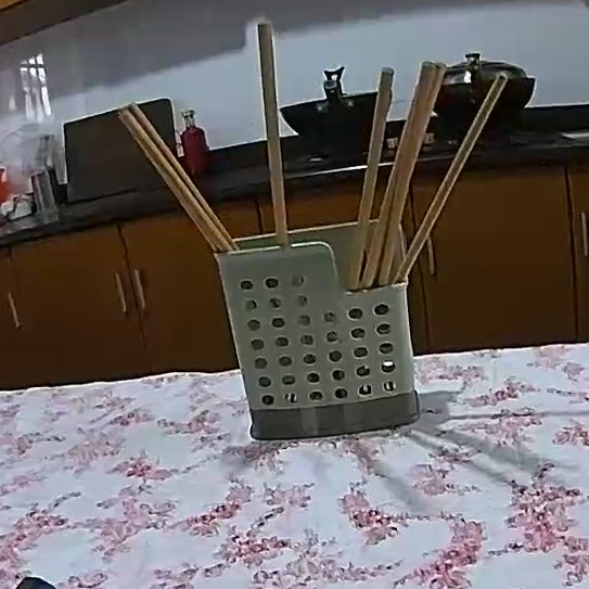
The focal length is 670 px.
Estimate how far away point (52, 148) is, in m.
2.140
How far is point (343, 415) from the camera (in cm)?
49.1
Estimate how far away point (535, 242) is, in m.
1.554
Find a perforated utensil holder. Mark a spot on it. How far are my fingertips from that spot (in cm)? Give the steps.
Where the fingertips would meet: pixel (352, 572), depth ≈ 12.9 cm
Perforated utensil holder: pixel (325, 355), depth ≈ 47.4 cm
Forward = object depth - fingertip depth = 47.4 - 12.9 = 34.5 cm
Right of the fingertips ≈ -1.6 cm
Down from the fingertips ≈ -5.9 cm
Distance = √(forward² + right² + down²) = √(34.5² + (-1.6)² + (-5.9)²) = 35.0 cm
